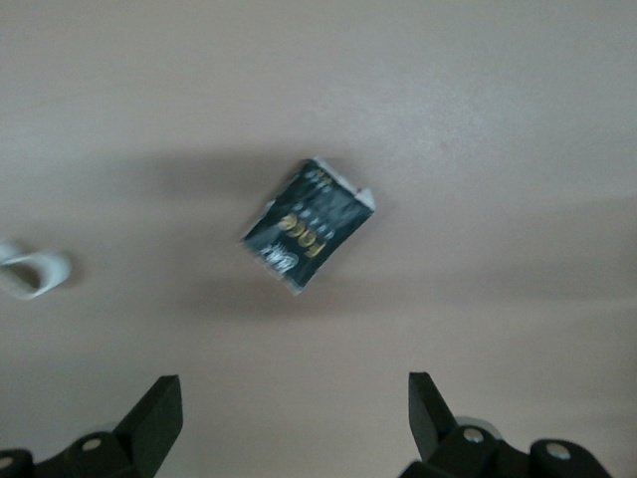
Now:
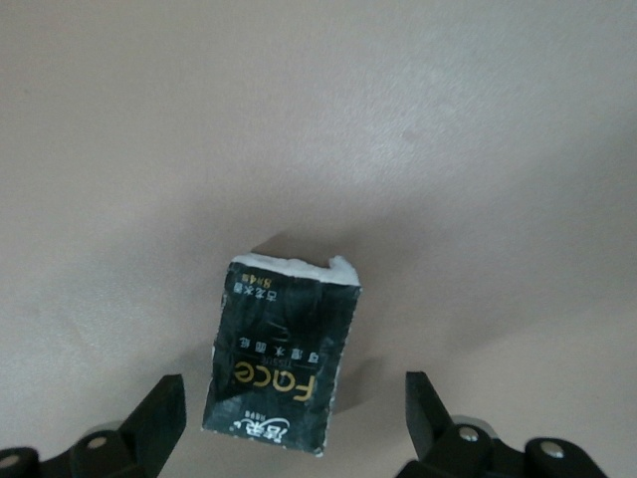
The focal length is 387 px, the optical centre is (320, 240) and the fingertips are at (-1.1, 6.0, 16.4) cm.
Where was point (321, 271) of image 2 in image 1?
[357, 192]
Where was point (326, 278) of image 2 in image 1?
[359, 197]
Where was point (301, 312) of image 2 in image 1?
[337, 207]
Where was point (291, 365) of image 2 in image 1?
[316, 232]
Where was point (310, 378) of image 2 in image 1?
[321, 245]
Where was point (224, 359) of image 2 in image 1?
[278, 210]
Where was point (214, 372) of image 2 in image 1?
[266, 215]
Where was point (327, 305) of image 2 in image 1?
[352, 212]
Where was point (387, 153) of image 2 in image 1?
[426, 148]
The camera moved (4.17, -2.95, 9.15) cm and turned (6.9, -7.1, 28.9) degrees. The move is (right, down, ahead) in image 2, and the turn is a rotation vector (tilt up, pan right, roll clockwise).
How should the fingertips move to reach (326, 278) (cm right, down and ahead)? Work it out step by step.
Match in image 1: (359, 197)
Lens distortion: small
Without the rotation = (359, 197) rotated by (-6.9, 7.1, -28.9) degrees = (391, 216)
Shift in x = 391 - 326 = 65 px
Pixels from centre = 391 - 320 = 71 px
Depth = (focal length * move right - pixels from centre * move ahead) / shift = (387 * 4.17 - 71 * 9.15) / 65 = (1613.79 - 649.65) / 65 = 964.14 / 65 = 14.8 cm
Right of the camera = (x - centre x) * depth / focal length = (326 - 320) * 14.8 / 387 = 0.2 cm
Down from the camera = (y - centre y) * depth / focal length = (278 - 240) * 14.8 / 387 = 1.5 cm
From the fingertips = (right, down, depth) - fingertips = (0.2, 1.5, 14.8) - (-1.1, 6.0, 16.4) = (1.3, -4.5, -1.6) cm
Is that point where the fingertips would close? no
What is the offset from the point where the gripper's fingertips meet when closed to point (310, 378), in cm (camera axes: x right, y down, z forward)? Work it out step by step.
Match in image 1: (321, 245)
Lens distortion: small
Without the rotation = (321, 245) rotated by (-6.9, 7.1, -28.9) degrees = (381, 277)
Shift in y = 277 - 378 = -101 px
Pixels from centre = 277 - 240 = 37 px
Depth = (focal length * move down - pixels from centre * move ahead) / shift = (387 * (-2.95) - 37 * 9.15) / (-101) = (-1141.65 - 338.55) / (-101) = -1480.2 / (-101) = 14.7 cm
Right of the camera = (x - centre x) * depth / focal length = (310 - 320) * 14.7 / 387 = -0.4 cm
Down from the camera = (y - centre y) * depth / focal length = (378 - 240) * 14.7 / 387 = 5.2 cm
From the fingertips = (right, down, depth) - fingertips = (-0.4, 5.2, 14.7) - (-1.1, 6.0, 16.4) = (0.7, -0.8, -1.7) cm
Is that point where the fingertips would close? yes
